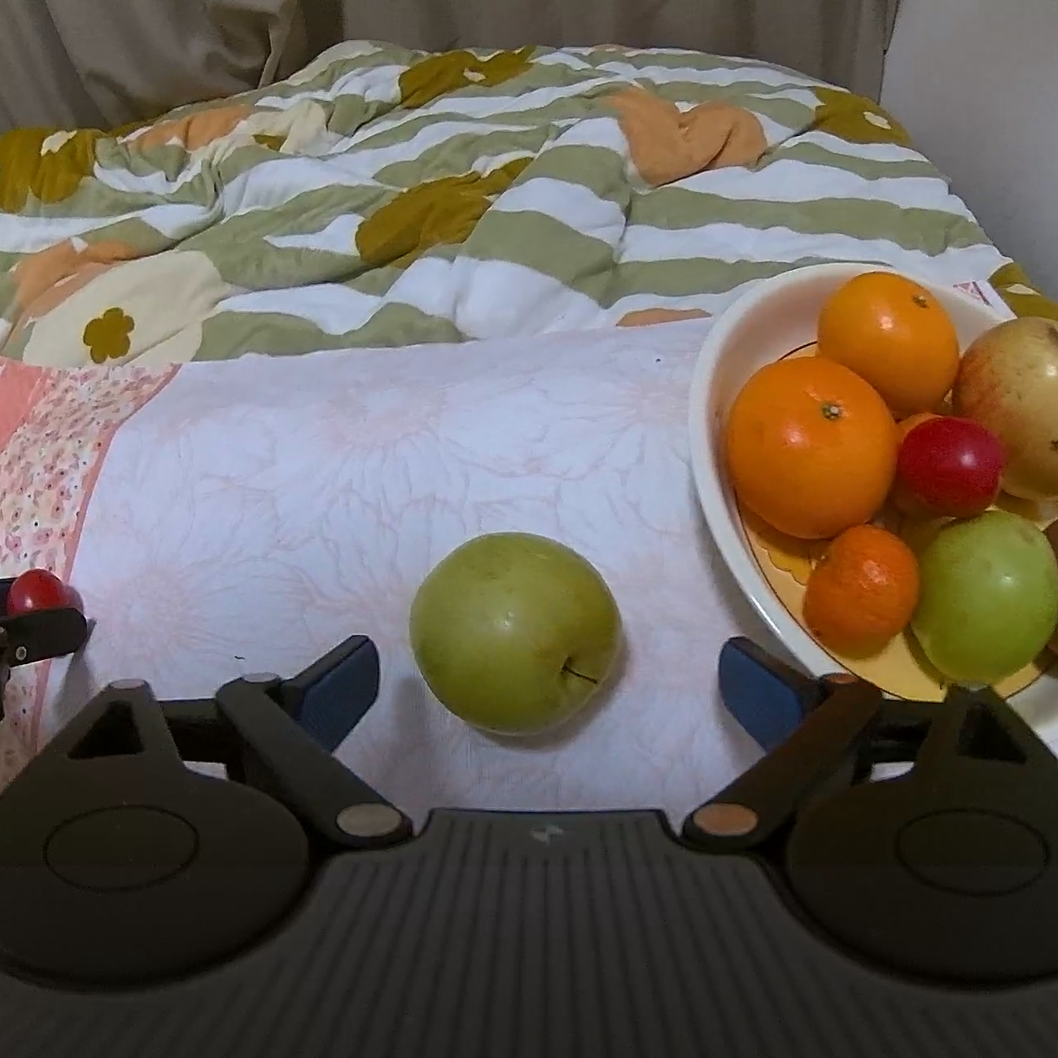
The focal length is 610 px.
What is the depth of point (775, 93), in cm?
72.8
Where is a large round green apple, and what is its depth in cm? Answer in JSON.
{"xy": [513, 631], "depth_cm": 14.2}
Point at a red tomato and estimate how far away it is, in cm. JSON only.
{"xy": [948, 465], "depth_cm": 14.8}
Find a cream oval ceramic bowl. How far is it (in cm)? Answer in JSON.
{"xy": [708, 424], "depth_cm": 18.3}
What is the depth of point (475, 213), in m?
0.549
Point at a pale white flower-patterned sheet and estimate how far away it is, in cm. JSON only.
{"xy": [342, 487], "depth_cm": 21.7}
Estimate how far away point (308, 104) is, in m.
0.756
